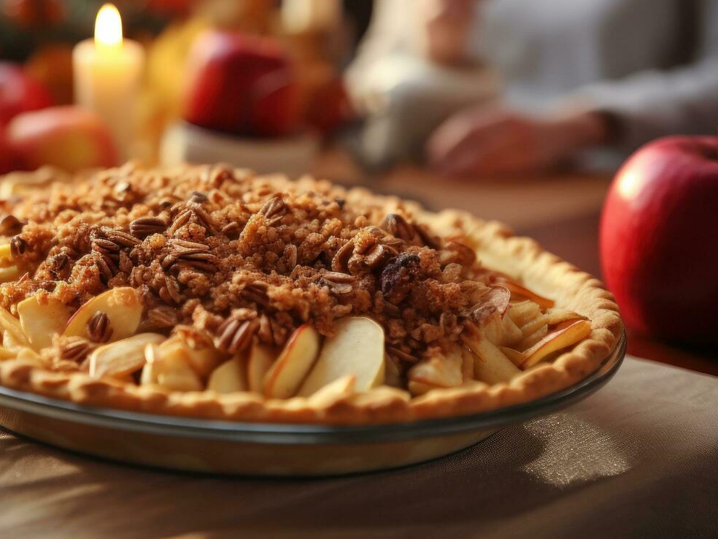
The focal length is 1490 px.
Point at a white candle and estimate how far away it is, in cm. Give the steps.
Location: (110, 77)
Opposite edges: (103, 6), (121, 158)
Apparent size = sqrt((121 - 103)**2 + (158 - 6)**2) = 153 px
Actual size ~ 8.7 cm
Depth = focal length * actual size / apparent size = 1490 * 8.7 / 153 = 84.7 cm
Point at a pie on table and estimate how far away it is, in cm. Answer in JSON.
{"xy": [227, 298], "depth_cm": 54.9}
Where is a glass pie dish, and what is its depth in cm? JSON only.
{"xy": [224, 435], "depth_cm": 49.3}
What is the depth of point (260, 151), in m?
0.802
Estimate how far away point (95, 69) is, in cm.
84.2
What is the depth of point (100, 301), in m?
0.552
